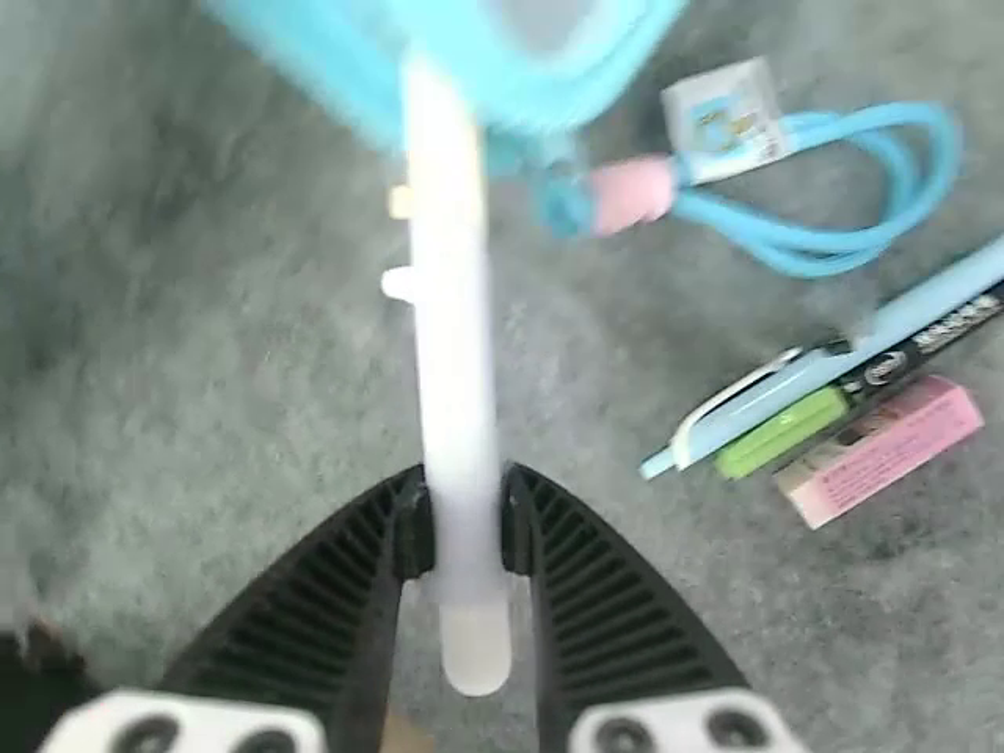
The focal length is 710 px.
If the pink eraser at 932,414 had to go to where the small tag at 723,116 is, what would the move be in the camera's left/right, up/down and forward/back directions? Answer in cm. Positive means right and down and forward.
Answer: [-6.8, -8.4, -1.7]
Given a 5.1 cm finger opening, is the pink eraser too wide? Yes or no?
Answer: no
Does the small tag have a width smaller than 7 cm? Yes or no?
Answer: yes
